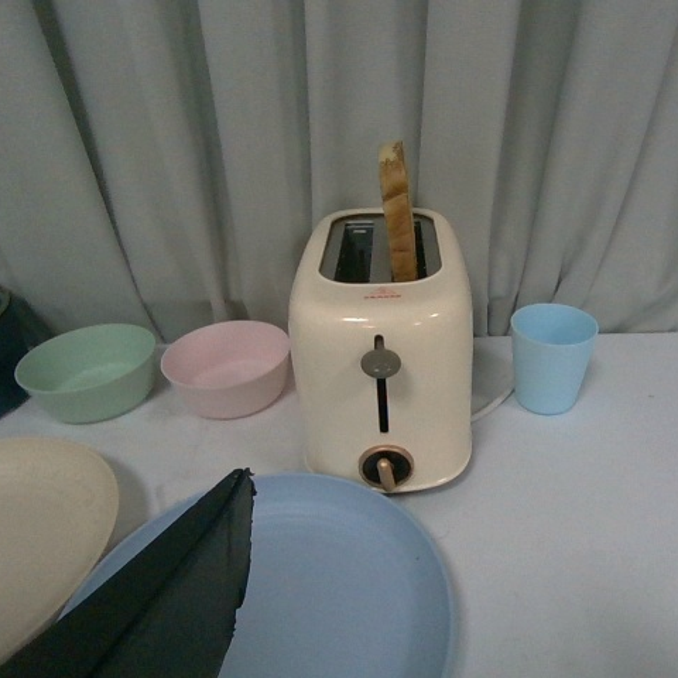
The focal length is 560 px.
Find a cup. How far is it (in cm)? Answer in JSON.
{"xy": [565, 346], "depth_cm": 46.9}
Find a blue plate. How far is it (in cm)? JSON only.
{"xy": [349, 592], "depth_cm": 36.2}
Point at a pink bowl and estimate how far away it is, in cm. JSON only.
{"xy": [226, 367], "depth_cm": 58.2}
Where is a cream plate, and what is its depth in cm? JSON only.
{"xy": [38, 495], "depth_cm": 43.5}
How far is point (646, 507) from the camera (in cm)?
43.0
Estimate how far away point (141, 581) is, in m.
0.074
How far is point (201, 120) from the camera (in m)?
0.487
